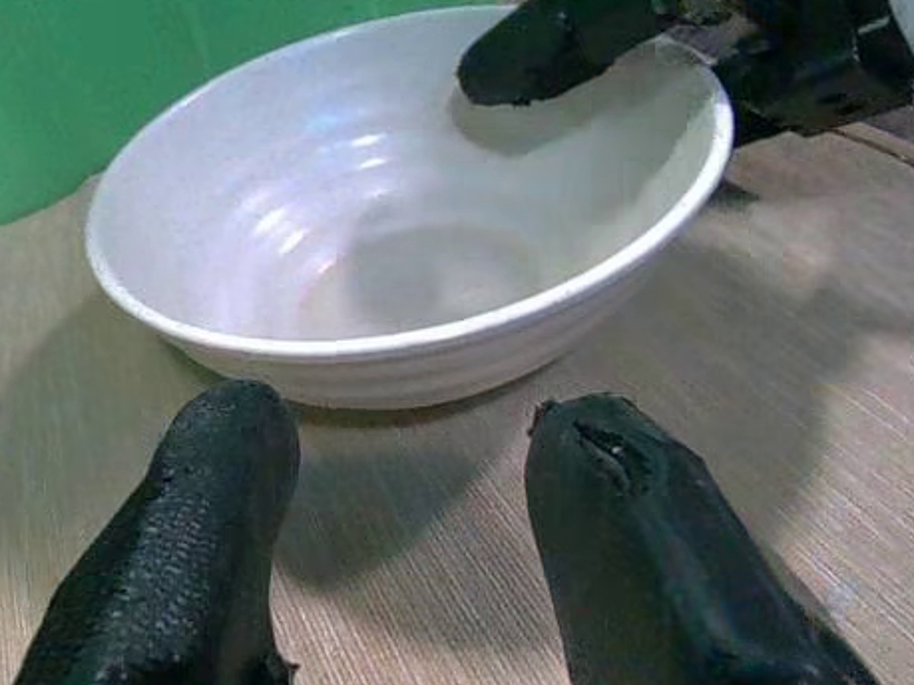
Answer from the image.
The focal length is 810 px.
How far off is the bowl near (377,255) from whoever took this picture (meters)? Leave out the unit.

0.276

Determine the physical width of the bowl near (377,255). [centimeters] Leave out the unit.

15.0

